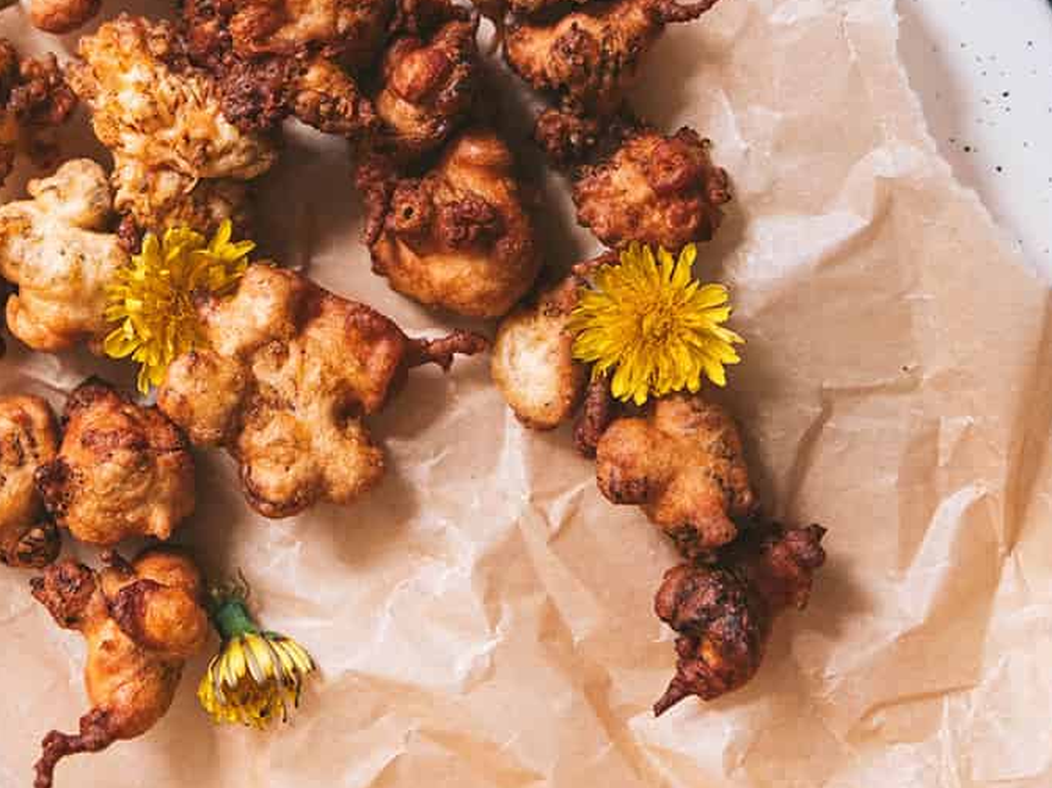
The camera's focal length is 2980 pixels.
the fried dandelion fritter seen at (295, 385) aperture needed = 3.7 cm.
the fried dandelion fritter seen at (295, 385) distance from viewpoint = 46.1 cm.
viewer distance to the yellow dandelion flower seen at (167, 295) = 46.3 cm.
